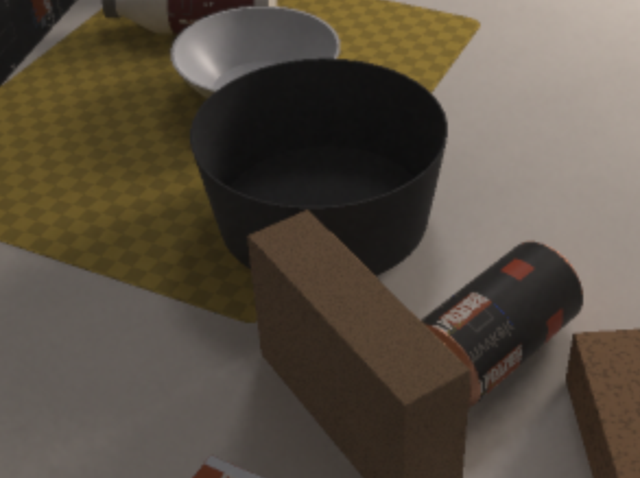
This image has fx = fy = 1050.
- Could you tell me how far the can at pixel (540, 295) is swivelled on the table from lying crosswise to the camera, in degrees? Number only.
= 44
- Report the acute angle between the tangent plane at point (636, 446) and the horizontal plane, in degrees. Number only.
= 0
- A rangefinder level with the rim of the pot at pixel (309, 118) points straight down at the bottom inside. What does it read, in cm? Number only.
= 8.1
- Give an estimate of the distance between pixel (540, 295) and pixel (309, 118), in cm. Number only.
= 29.8
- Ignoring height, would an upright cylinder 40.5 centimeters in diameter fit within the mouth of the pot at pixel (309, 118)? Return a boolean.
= false
